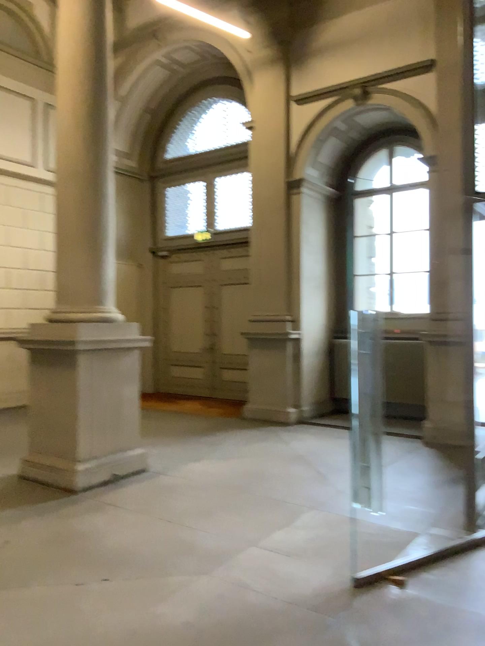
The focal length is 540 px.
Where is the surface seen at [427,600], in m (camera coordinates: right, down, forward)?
(0.96, 1.46, 2.84)

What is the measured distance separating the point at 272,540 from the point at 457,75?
11.2ft

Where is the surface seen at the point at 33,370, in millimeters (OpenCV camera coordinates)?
(-1941, 460, 4996)

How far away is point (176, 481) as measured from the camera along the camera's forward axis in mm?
4781

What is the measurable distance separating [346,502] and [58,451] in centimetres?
251

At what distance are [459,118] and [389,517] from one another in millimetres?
2872

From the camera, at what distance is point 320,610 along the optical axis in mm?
2742

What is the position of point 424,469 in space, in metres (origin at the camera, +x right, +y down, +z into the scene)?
(1.67, 1.37, 5.00)

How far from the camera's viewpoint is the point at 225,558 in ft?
10.9

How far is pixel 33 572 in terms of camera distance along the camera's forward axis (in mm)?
3143

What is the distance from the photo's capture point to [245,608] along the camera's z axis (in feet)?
9.09

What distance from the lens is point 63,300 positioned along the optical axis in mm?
4949

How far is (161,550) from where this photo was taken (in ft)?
11.3

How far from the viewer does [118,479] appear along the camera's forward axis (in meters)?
4.87

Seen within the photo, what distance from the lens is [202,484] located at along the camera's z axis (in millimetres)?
4699

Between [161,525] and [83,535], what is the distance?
1.74ft
